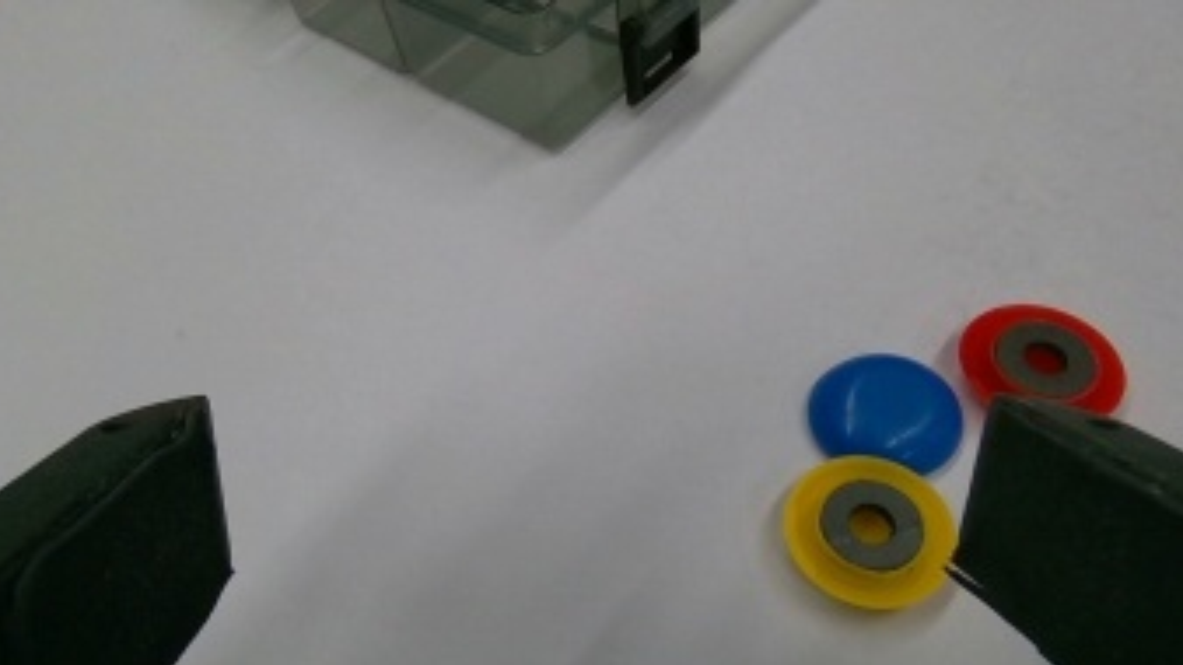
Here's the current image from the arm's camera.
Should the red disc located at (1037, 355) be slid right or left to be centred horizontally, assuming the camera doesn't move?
Left.
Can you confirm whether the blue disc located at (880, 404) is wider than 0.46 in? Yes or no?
Yes.
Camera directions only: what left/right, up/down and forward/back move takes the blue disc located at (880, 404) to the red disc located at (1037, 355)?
Right by 1.2 in, up by 0.4 in, back by 0.1 in.
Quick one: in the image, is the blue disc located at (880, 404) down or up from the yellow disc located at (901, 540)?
Up.
